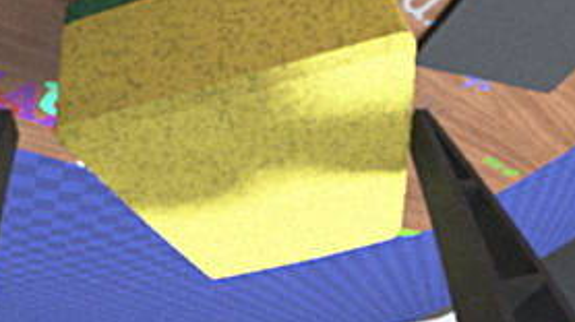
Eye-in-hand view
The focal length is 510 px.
Q: Give me the range from the camera to the sponge at 247,100. Answer in centimetres. Answer in a sentence.
A: In camera coordinates, the sponge at 247,100 has a depth of 8.5 centimeters.
Q: The surface at 509,108 to the sponge at 247,100, how far? Answer in centimetres. Answer in a sentence.
A: In the real scene, the surface at 509,108 and the sponge at 247,100 are separated by 13.9 centimeters, point to point.
Q: The surface at 5,11: less than 20 centimeters from camera? (Y/N)
A: Y.
Q: Please report the distance between the lens and the surface at 559,58. Answer in centimetres. Answer in a sentence.
A: Seen from the camera, the surface at 559,58 lies at a depth of 15.8 centimeters.
Q: Estimate the true distance between the surface at 518,56 and the surface at 559,58. Answer in centimetres. Answer in a sentence.
A: The segment joining the surface at 518,56 and the surface at 559,58 has a length of 2.1 centimeters.
Q: Is the surface at 509,108 or is the surface at 518,56 the farther one from the camera? Answer in a sentence.
A: In this photo, of the surface at 509,108 and the surface at 518,56, the more distant one is the surface at 509,108.
Q: please estimate depth for the surface at 38,176
Answer in centimetres. Answer in a sentence.
A: The image puts the surface at 38,176 at a depth of 16.5 centimeters.
